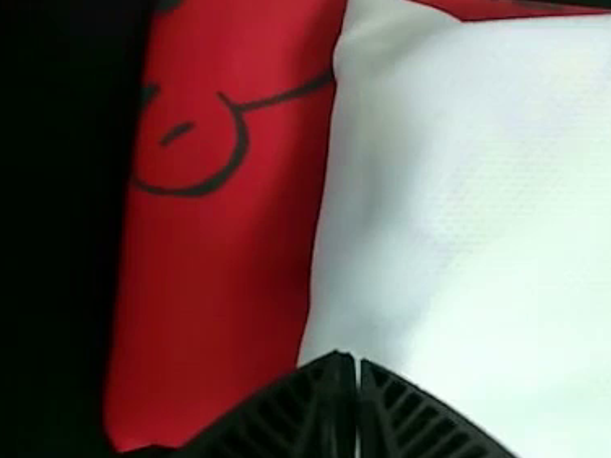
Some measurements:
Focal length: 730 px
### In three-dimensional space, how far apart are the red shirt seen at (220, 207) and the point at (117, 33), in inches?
2.0 inches

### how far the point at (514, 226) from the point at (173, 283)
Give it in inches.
3.0 inches

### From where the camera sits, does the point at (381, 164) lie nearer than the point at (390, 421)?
no

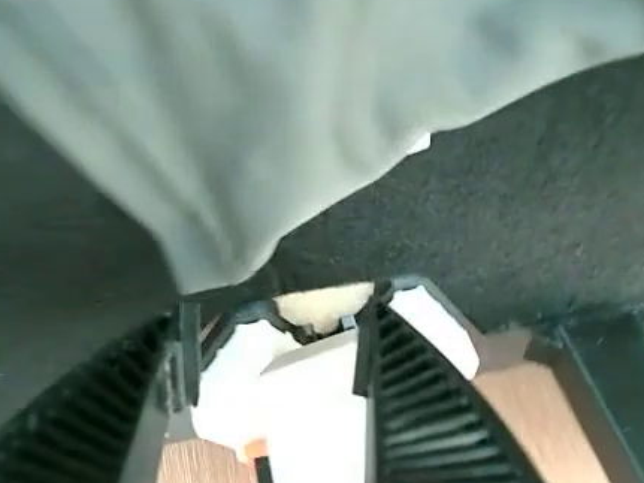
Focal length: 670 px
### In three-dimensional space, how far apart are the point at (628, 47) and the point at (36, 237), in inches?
6.4 inches

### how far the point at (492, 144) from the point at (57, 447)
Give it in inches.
5.8 inches

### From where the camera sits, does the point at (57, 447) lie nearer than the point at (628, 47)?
yes

